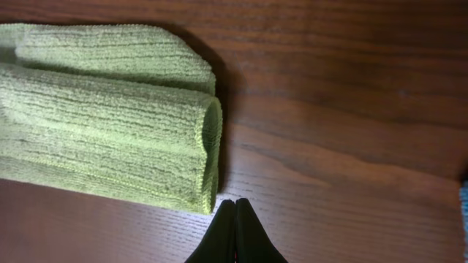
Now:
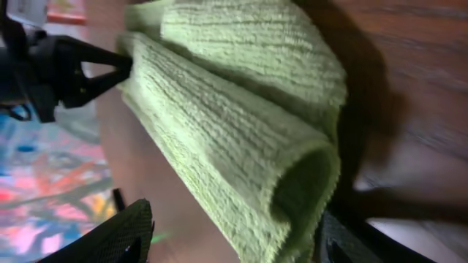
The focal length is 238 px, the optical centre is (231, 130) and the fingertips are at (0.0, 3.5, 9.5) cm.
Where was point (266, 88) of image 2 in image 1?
[168, 82]
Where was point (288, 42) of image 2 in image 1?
[178, 54]
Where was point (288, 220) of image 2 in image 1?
[206, 152]
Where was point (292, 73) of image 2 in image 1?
[185, 70]
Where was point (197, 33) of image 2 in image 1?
[89, 54]
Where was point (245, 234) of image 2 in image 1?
[176, 182]
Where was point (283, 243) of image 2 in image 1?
[205, 167]
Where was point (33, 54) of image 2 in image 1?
out of view
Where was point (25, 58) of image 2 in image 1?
out of view
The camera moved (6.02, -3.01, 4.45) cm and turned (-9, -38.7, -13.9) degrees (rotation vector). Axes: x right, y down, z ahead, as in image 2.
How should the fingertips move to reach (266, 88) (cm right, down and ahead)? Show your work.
Match in image 1: (168, 82)
Lens distortion: small
Without the rotation = (168, 82) rotated by (9, 38.7, 13.9) degrees = (357, 41)
Disparity in x = 357 - 266 = 91 px
Pixels from centre = 357 - 231 = 126 px
Depth = (focal length × move right - pixels from centre × move ahead) / disparity = (238 × 6.02 - 126 × 4.45) / 91 = (1432.76 - 560.7) / 91 = 872.06 / 91 = 9.6 cm
Right of the camera = (x - centre x) × depth / focal length = (266 - 231) × 9.6 / 238 = 1.4 cm
Down from the camera = (y - centre y) × depth / focal length = (88 - 130) × 9.6 / 238 = -1.7 cm
From the fingertips = (right, down, depth) - fingertips = (1.4, -1.7, 9.6) - (0.0, 3.5, 9.5) = (1.4, -5.2, 0.1) cm
Is that point where the fingertips would close? no
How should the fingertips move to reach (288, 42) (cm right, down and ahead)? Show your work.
Match in image 1: (178, 54)
Lens distortion: small
Without the rotation = (178, 54) rotated by (9, 38.7, 13.9) degrees = (380, 6)
Disparity in x = 380 - 288 = 92 px
Pixels from centre = 380 - 231 = 149 px
Depth = (focal length × move right - pixels from centre × move ahead) / disparity = (238 × 6.02 - 149 × 4.45) / 92 = (1432.76 - 663.05) / 92 = 769.71 / 92 = 8.4 cm
Right of the camera = (x - centre x) × depth / focal length = (288 - 231) × 8.4 / 238 = 2.0 cm
Down from the camera = (y - centre y) × depth / focal length = (42 - 130) × 8.4 / 238 = -3.1 cm
From the fingertips = (right, down, depth) - fingertips = (2.0, -3.1, 8.4) - (0.0, 3.5, 9.5) = (2.0, -6.6, -1.1) cm
Is that point where the fingertips would close? no
